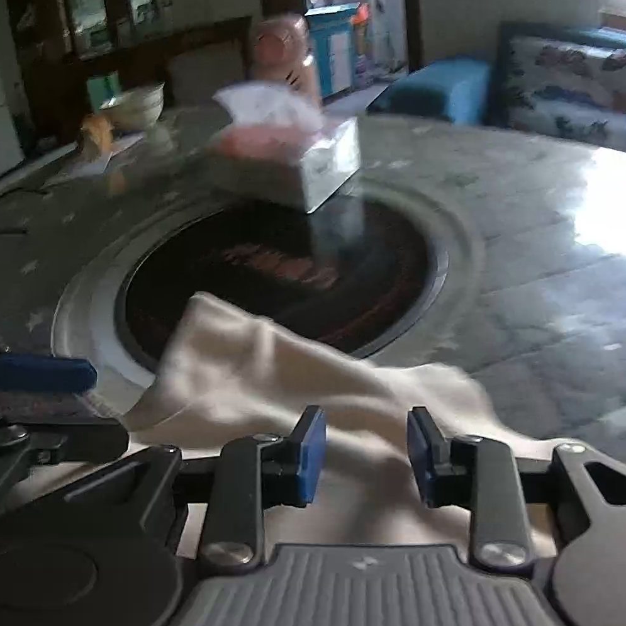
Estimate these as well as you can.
Relative to the bowl at (132,111), the dark round inset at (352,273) in camera depth is closer.
Considering only the image's vertical axis, the way the dark round inset lies from the tissue box at (293,168) is down.
Left/right direction to push the bowl at (132,111) to the tissue box at (293,168): right.
The dark round inset, when compared with the bowl at (132,111) in the photo, sits on the right.
Pushing the bowl at (132,111) to the tissue box at (293,168) moves it, in depth from the camera, closer
In this shot, the vertical image direction of the bowl at (132,111) with respect to the dark round inset is up.
